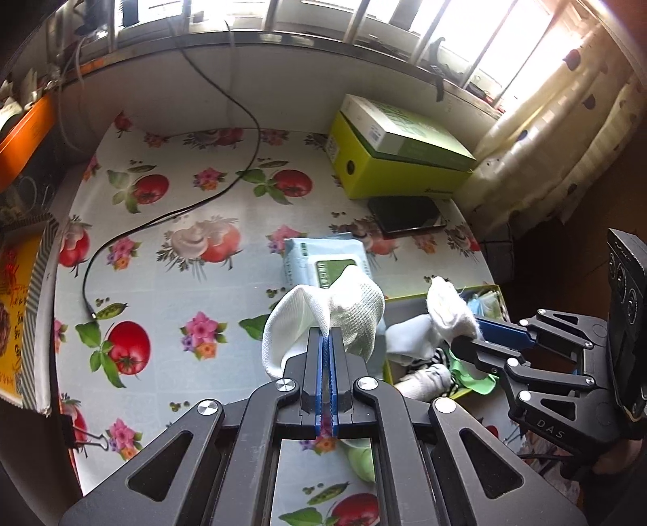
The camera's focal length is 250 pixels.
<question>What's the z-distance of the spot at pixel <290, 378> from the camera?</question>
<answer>~8.5 cm</answer>
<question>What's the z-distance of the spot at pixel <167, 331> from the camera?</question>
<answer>~25.1 cm</answer>
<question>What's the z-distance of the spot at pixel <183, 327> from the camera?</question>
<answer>~25.9 cm</answer>
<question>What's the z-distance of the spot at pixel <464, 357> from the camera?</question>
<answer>~14.6 cm</answer>
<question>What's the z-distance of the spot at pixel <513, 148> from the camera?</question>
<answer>~36.9 cm</answer>
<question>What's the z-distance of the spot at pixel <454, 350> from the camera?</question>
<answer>~15.2 cm</answer>
